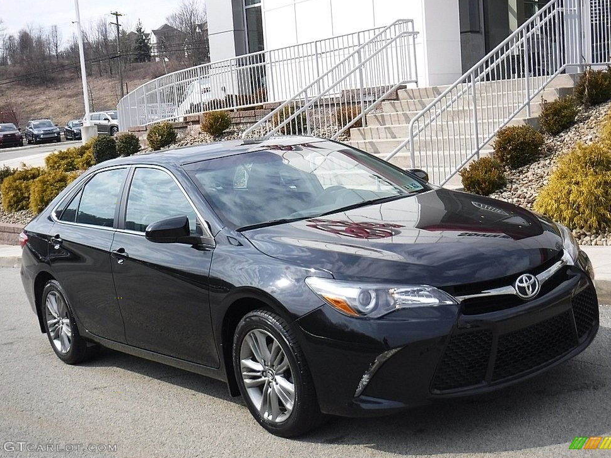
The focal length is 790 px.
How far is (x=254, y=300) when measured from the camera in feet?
14.7

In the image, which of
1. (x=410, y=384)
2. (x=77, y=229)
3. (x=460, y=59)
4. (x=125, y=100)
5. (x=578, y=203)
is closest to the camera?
(x=410, y=384)

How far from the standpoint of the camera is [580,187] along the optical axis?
8.87 meters

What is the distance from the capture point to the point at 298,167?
5.56 metres

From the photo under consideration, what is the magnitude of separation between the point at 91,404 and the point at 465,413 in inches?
104

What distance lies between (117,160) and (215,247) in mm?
1869

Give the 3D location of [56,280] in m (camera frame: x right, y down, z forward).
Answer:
(-2.03, 0.42, 6.46)

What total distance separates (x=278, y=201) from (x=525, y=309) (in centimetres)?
183

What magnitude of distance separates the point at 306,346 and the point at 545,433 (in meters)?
1.32

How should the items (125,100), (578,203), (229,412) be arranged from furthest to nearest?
(125,100) → (578,203) → (229,412)

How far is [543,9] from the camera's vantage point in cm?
1277

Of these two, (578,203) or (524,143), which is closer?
(578,203)

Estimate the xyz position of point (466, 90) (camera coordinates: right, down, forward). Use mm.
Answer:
(2573, -2211, 12569)

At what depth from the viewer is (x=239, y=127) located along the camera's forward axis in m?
19.1

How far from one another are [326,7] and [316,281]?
15844mm

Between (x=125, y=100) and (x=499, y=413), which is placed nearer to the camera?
(x=499, y=413)

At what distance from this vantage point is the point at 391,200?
5.35 metres

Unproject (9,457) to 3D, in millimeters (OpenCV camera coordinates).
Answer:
(-1761, 1359, 4729)

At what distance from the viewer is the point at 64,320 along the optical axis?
21.3ft

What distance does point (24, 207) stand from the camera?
61.7 feet

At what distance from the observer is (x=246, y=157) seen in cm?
557

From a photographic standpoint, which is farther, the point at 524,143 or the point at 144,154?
the point at 524,143

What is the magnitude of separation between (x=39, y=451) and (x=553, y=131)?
9193 mm
